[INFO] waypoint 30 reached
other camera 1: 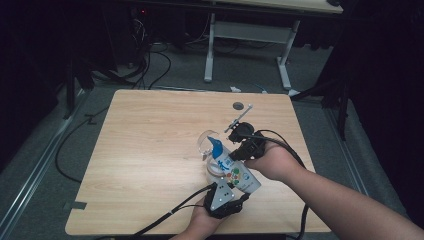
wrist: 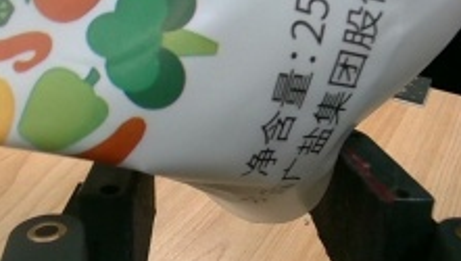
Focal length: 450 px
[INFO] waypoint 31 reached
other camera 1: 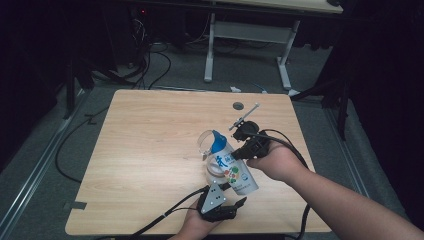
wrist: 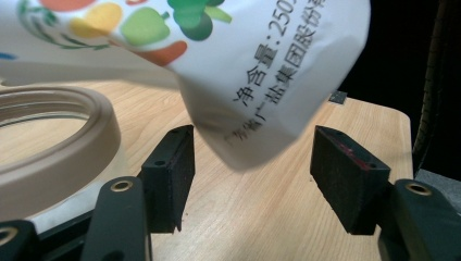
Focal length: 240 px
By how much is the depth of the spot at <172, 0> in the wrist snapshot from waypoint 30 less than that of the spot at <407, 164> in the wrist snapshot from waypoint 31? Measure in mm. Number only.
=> 167
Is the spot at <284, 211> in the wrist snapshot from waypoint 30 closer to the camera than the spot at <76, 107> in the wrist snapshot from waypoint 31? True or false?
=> True
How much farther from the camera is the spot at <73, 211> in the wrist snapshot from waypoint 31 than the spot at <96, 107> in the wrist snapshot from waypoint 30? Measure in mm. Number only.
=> 22
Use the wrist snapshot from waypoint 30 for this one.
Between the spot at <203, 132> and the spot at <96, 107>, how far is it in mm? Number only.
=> 16
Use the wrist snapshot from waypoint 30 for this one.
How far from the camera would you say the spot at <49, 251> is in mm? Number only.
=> 64
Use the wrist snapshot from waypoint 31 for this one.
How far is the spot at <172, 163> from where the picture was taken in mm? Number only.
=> 73
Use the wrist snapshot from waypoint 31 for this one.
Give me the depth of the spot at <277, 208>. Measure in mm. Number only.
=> 178
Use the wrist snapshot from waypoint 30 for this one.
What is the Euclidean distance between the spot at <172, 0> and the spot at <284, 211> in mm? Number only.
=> 43
